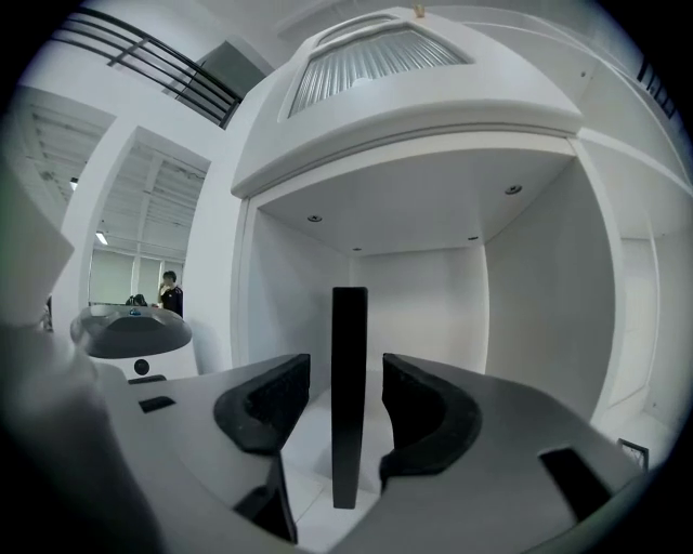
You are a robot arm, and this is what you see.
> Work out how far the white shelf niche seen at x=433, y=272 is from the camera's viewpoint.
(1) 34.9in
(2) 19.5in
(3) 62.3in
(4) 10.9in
(4)
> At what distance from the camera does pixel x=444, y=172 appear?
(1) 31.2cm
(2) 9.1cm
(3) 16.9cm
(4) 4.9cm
(2)
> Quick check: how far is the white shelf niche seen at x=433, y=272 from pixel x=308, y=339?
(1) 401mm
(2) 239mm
(2)
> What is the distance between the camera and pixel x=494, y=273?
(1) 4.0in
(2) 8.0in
(2)
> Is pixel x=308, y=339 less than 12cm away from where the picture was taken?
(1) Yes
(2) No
(2)
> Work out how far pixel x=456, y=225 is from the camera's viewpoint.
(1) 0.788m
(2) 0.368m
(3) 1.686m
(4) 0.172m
(4)
